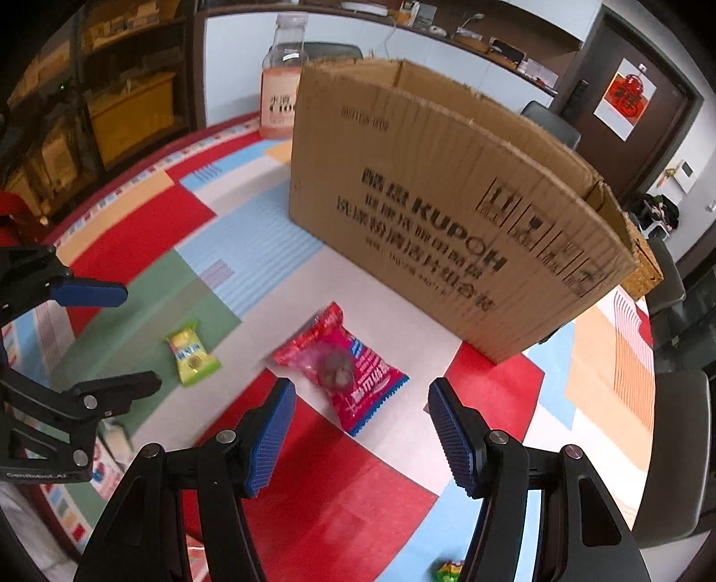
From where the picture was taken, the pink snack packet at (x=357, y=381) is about 16.0 centimeters away.
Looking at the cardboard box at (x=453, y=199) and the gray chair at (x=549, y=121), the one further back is the gray chair.
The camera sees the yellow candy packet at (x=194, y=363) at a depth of 15.7 centimeters.
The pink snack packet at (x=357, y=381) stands 2.9 centimeters high.
